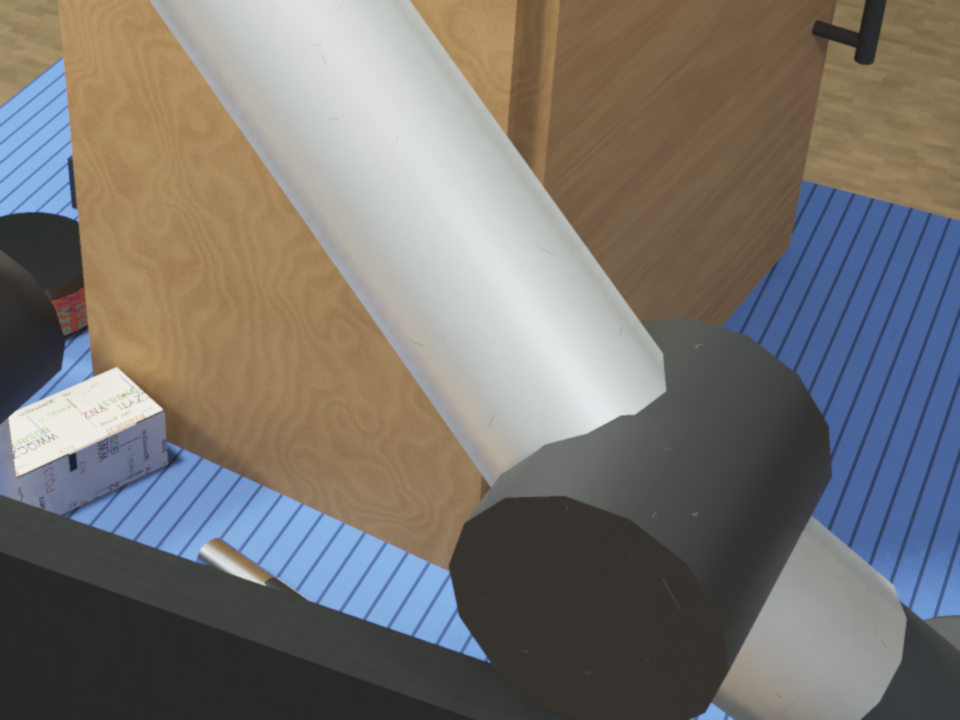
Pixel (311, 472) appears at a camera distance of 91.5 centimeters.
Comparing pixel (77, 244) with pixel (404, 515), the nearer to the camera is pixel (404, 515).
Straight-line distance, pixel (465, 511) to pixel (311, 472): 8.8 centimeters.
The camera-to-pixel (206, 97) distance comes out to 81.8 centimeters.
